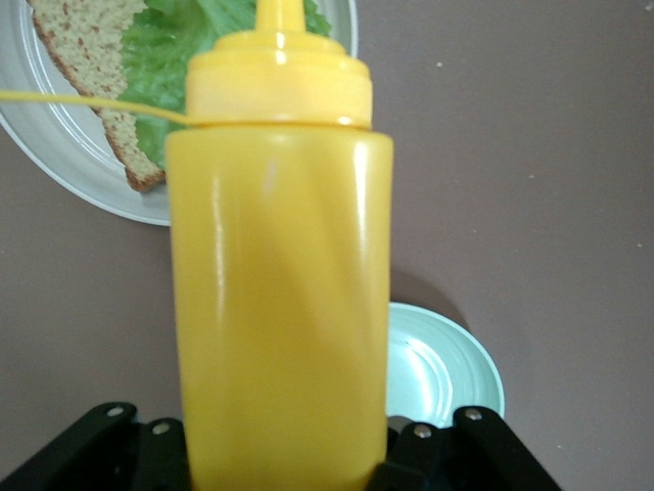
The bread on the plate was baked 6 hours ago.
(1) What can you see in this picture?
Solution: A black gripper is at a yellow squeeze bottle above a grey-brown surface, with a plate of bread and lettuce and a pale turquoise round dish nearby.
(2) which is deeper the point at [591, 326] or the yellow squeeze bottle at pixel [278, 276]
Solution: The point at [591, 326] is deeper.
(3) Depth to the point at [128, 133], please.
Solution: I'd estimate 8.5in.
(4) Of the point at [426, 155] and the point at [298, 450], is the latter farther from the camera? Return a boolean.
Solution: false
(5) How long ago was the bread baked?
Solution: 6 hours ago
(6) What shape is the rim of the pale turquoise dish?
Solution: Round
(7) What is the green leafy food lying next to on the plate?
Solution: The lettuce is next to a slice of bread.
